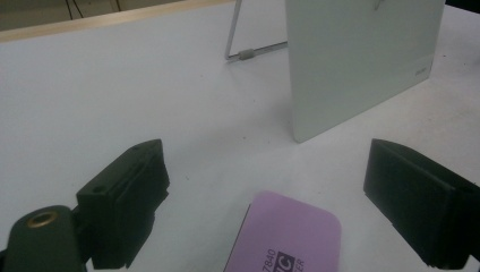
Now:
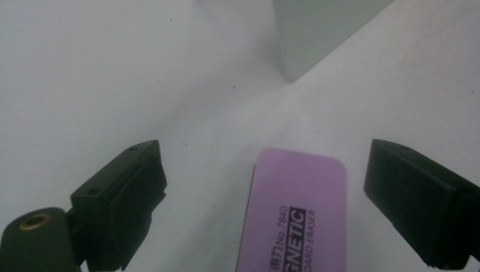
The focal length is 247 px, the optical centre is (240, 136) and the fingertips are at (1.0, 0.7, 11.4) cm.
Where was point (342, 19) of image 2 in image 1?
[351, 98]
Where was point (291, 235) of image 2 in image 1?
out of view
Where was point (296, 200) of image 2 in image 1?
[286, 246]
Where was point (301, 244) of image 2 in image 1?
out of view
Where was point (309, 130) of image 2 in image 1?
[309, 189]
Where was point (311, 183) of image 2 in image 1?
[304, 232]
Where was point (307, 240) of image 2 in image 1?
out of view
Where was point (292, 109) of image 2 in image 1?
[295, 166]
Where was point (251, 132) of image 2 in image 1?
[252, 179]
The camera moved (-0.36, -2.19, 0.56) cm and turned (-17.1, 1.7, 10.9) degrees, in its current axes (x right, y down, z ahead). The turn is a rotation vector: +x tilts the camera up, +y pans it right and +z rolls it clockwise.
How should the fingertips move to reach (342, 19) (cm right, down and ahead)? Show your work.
In image 1: (351, 98)
Lens distortion: small
With the camera's turn undone = (351, 98) rotated by (17.1, -1.7, -10.9) degrees = (337, -5)
Disparity in y = -5 - 19 = -24 px
Pixels from centre = -5 - 136 = -141 px
Depth = (focal length · move down - pixels from centre · move ahead) / disparity = (247 · (-2.19) - (-141) · 0.56) / (-24) = (-540.93 - (-78.96)) / (-24) = -461.97 / (-24) = 19.2 cm
Right of the camera = (x - centre x) · depth / focal length = (342 - 240) · 19.2 / 247 = 7.9 cm
Down from the camera = (y - centre y) · depth / focal length = (19 - 136) · 19.2 / 247 = -9.1 cm
Offset = (right, down, depth) - fingertips = (7.9, -9.1, 19.2) - (1.0, 0.7, 11.4) = (6.9, -9.8, 7.8) cm
Would closing now pinch that exact spot? no
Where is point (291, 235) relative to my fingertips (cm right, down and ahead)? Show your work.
In image 1: out of view, so can't triangulate
Estimated depth ≈ 12.1 cm
Right of the camera = (x - centre x) · depth / focal length = (291 - 240) · 12.1 / 247 = 2.5 cm
Down from the camera = (y - centre y) · depth / focal length = (235 - 136) · 12.1 / 247 = 4.8 cm
Offset = (right, down, depth) - fingertips = (2.5, 4.8, 12.1) - (1.0, 0.7, 11.4) = (1.5, 4.1, 0.7) cm
Would closing now pinch that exact spot? no
